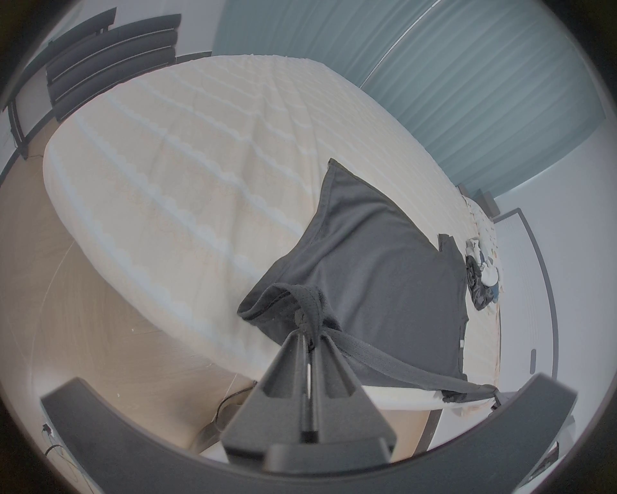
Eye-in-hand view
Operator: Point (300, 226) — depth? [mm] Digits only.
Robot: 221
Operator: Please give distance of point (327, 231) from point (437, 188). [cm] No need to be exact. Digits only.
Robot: 79
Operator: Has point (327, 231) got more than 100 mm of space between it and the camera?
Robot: yes
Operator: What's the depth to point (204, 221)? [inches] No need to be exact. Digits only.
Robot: 6
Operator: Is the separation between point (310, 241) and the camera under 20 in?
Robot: yes
